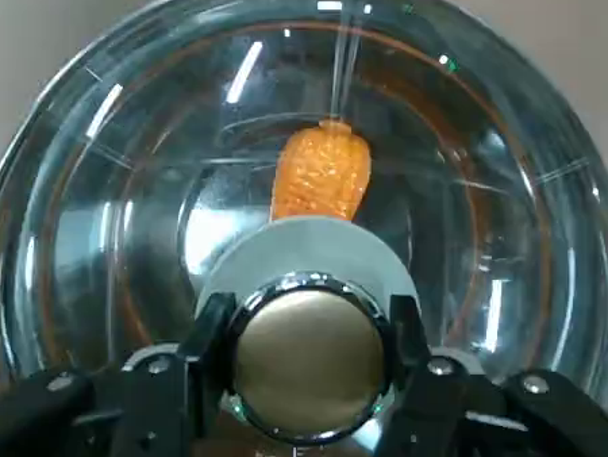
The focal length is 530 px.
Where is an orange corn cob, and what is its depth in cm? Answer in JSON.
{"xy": [320, 175], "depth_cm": 25.2}
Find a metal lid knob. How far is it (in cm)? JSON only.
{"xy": [310, 360], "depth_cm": 13.3}
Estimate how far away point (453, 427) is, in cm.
8.3
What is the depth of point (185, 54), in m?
0.219
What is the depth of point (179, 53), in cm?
21.7
